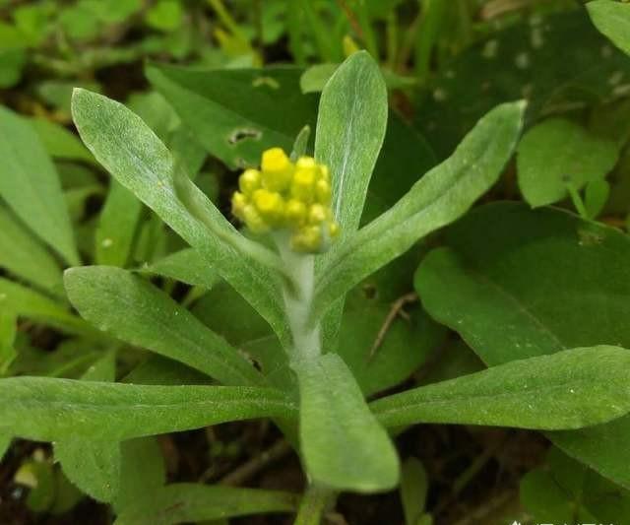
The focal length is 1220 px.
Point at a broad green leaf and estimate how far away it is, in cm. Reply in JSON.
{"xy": [159, 196], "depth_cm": 14.9}
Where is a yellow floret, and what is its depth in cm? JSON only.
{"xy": [276, 169], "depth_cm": 13.6}
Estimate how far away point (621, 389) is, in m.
0.140
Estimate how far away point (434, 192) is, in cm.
13.8
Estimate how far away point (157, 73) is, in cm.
18.6
